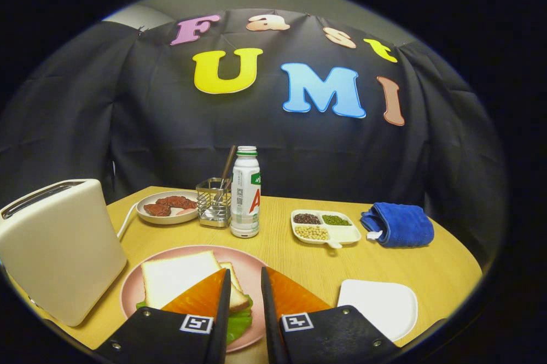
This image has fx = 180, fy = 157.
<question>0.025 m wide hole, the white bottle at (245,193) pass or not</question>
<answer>No</answer>
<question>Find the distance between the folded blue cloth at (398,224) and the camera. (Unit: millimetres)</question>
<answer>297 mm</answer>
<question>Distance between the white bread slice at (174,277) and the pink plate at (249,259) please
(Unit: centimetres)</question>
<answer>14.2 cm</answer>
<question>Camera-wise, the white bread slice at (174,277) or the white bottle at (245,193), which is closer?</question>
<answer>The white bread slice</answer>
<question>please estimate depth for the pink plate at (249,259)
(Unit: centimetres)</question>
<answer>26.6 cm</answer>
